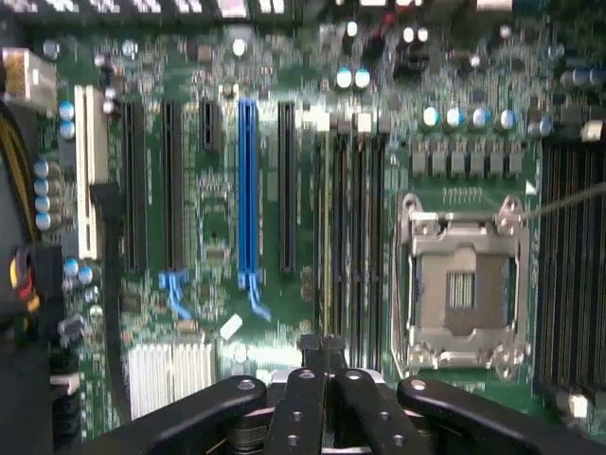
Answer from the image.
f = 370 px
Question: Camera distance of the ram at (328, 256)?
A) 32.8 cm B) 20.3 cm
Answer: B)

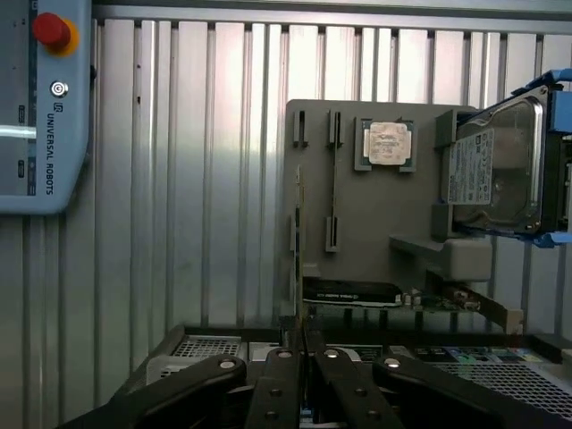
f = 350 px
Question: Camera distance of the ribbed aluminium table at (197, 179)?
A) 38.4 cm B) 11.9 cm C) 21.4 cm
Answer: A)

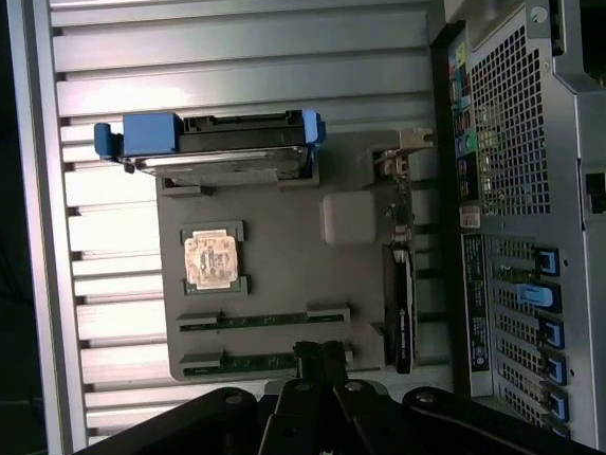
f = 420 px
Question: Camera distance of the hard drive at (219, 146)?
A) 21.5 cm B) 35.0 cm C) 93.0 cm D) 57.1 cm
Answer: A)

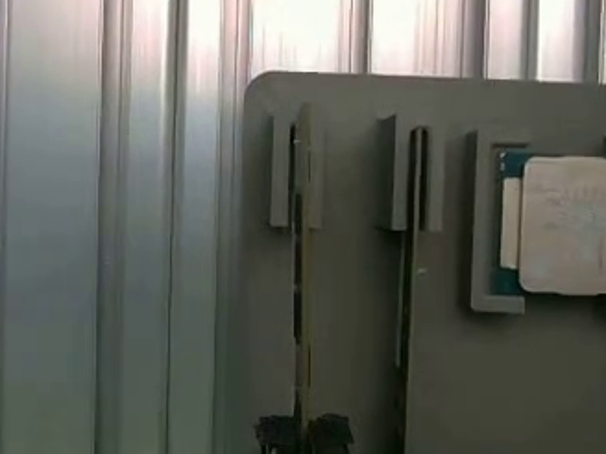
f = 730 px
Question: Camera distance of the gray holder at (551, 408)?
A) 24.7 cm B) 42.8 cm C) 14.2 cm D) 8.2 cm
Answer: A)

